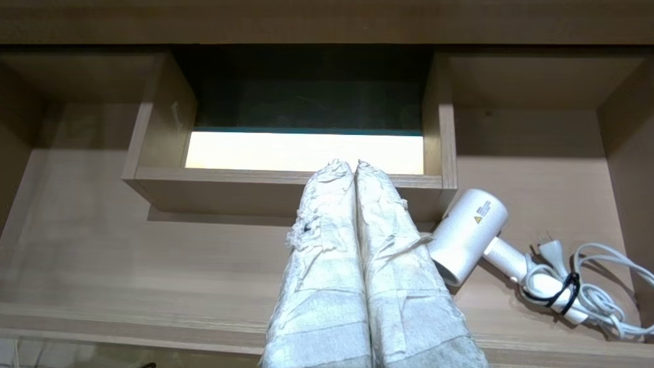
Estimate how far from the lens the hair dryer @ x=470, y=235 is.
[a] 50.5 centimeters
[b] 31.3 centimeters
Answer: [a]
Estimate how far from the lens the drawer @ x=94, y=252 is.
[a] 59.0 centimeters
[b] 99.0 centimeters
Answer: [a]
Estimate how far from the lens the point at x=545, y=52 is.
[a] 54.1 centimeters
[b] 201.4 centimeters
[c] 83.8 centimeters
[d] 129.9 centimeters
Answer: [a]
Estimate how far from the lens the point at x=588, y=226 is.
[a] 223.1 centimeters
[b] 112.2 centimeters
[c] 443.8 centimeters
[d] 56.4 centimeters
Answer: [d]
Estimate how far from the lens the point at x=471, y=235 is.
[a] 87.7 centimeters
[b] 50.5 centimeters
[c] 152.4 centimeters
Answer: [b]
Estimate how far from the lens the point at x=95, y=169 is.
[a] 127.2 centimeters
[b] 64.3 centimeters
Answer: [b]
